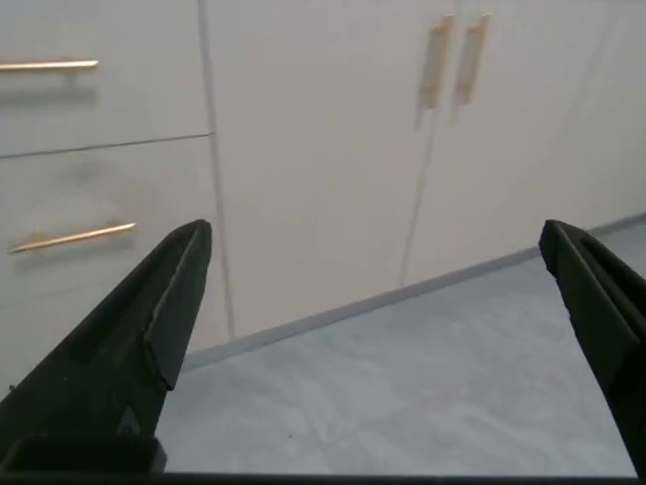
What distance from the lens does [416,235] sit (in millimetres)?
1028

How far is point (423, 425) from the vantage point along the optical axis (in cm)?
90.8

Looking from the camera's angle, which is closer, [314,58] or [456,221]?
[314,58]

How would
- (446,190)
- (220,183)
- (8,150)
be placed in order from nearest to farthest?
1. (8,150)
2. (220,183)
3. (446,190)

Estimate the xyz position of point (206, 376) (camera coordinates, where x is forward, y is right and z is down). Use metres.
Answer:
(0.956, -0.250, 0.290)

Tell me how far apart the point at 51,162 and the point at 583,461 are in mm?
1108

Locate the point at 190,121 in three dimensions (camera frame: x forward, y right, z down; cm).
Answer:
(62.5, -18.6, -17.0)

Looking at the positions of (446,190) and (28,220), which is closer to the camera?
(28,220)

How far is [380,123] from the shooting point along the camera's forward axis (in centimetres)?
77.9

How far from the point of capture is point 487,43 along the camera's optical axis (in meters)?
0.780

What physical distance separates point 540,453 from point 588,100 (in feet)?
2.720

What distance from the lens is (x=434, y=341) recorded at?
108.1cm

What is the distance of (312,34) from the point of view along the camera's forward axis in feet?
2.069

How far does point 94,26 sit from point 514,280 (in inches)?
47.63

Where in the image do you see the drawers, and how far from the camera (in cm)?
[66, 162], 58.0 cm

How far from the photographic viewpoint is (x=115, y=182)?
623mm

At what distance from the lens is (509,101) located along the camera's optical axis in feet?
2.945

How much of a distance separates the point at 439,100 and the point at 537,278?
0.770 m
